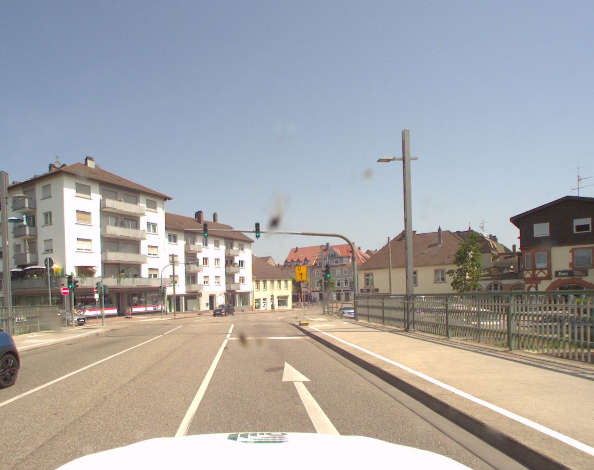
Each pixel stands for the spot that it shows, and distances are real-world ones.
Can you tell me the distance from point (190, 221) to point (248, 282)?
48.2 ft

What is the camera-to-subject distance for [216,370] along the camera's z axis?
7302mm

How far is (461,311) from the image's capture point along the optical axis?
10.3m

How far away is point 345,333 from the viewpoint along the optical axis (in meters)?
13.2

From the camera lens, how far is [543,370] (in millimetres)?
6452

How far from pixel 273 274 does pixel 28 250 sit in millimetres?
42679

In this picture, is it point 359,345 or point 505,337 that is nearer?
point 505,337

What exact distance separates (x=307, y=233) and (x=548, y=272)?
30382mm

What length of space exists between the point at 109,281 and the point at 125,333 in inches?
920

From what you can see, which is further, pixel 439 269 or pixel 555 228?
pixel 439 269

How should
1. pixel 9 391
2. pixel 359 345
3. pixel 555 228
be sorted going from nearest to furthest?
pixel 9 391, pixel 359 345, pixel 555 228

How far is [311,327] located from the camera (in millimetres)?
16113

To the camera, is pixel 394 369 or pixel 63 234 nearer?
pixel 394 369

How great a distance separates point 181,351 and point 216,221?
58.4m

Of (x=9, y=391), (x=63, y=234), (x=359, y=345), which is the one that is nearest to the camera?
(x=9, y=391)

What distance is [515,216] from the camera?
42.1 m

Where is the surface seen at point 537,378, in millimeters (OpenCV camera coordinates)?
(3606, 2172, 5799)

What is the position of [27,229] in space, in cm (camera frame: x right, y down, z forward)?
(-2833, -79, 3595)

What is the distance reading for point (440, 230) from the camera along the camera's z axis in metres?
56.2

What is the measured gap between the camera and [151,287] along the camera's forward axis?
4179 centimetres

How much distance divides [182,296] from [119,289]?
11811mm

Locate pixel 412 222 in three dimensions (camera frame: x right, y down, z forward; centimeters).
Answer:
(395, -37, 1365)

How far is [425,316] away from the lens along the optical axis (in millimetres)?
12211
